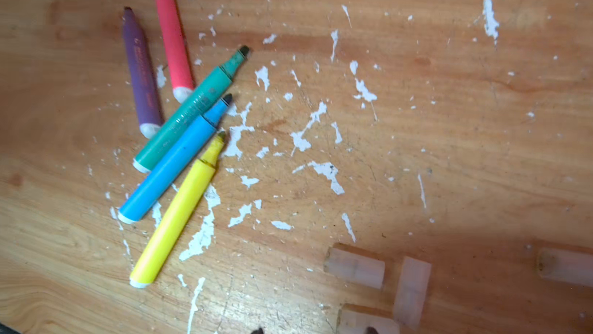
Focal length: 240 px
Query: If the photo were cut along a vertical line running between the yellow pen at <176, 213> and the pen caps at <354, 267>, which piece would hold the yellow pen at <176, 213>, the left or right one?
Result: Left
Query: If you push the blue pen at <173, 160> toward the centre of the photo, on which side of it are you, left or right?
Result: Left
Query: Which way, right or left in the image, would the green pen at <192, 107> be shoved if the pen caps at <354, 267> were pushed straight into it?
Result: Left
Query: If the left half of the photo were blacked out, could you still see the purple pen at <142, 73>?
Result: No
Query: Which way should the gripper drift, left or right, to steer clear of the purple pen at <142, 73>?
Result: Right
